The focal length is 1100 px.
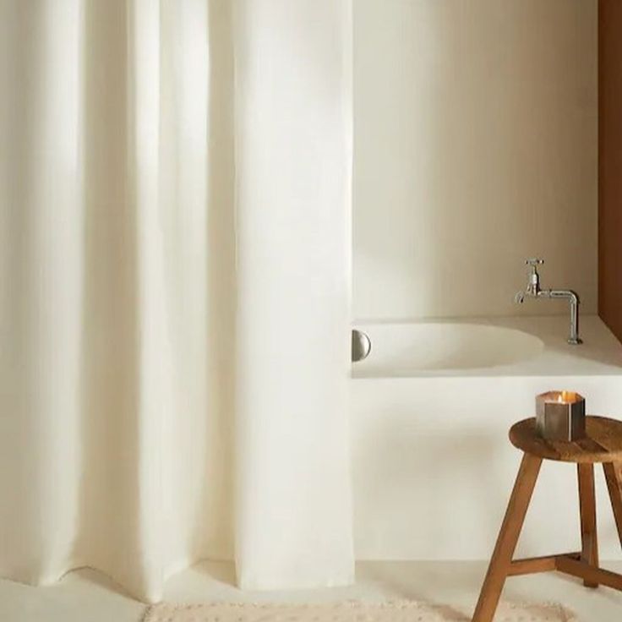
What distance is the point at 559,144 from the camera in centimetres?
357

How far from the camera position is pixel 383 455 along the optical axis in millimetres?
2807

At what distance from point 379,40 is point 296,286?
1.28 metres

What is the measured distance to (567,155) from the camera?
11.7 ft

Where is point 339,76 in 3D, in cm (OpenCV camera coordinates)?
(7, -56, 260)

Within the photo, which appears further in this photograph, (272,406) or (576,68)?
(576,68)

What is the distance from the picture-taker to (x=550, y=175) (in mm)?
3580

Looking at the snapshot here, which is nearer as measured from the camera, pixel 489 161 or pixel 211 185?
pixel 211 185

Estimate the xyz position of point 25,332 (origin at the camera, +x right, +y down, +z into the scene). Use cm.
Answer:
(-70, 5, 271)

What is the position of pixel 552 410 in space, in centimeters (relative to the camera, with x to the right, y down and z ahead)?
(53, 22, 241)

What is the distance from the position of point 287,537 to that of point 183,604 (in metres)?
0.30

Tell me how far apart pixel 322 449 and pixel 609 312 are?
116 centimetres

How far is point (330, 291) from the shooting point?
8.68 ft

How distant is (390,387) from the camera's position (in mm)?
2795

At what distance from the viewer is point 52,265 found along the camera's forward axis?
2682 millimetres

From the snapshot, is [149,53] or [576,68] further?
[576,68]

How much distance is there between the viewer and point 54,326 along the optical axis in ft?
8.86

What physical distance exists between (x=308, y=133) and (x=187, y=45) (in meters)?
0.37

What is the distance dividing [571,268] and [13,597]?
2.01 metres

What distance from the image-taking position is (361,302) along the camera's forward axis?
367cm

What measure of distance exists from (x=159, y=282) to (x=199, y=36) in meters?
0.61
